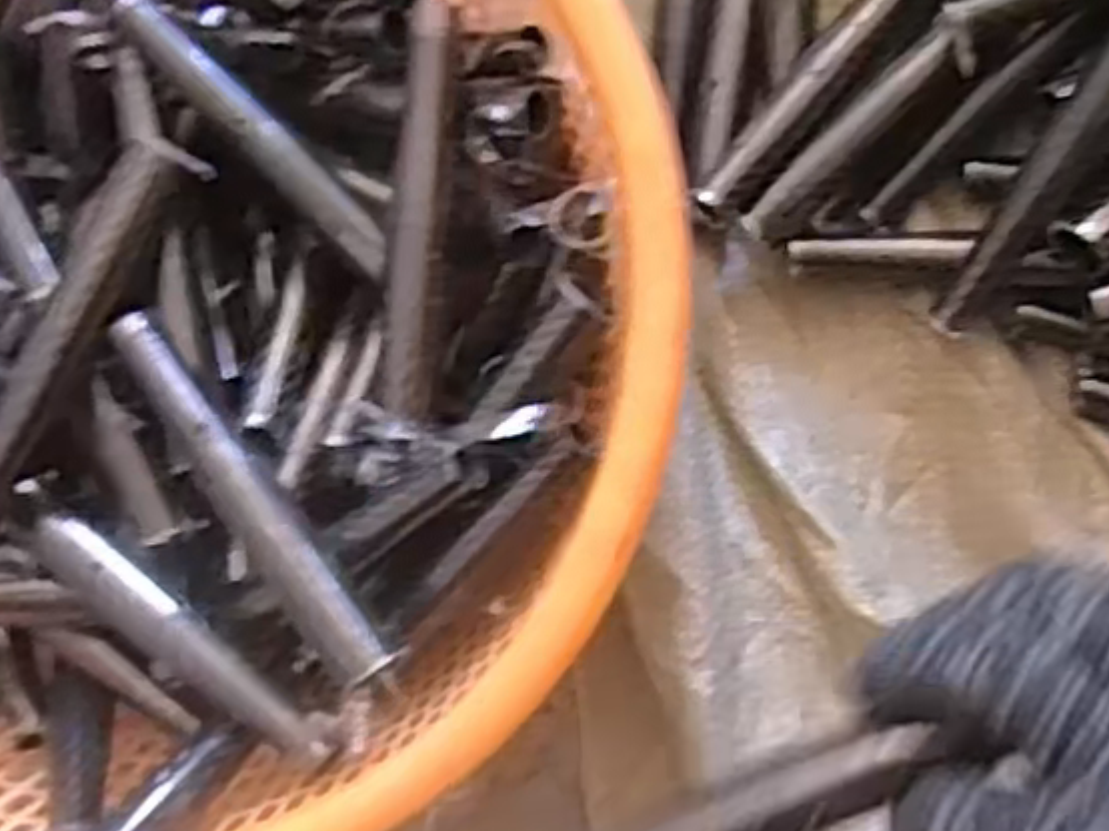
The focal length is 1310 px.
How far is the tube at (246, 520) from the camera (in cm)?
44.6
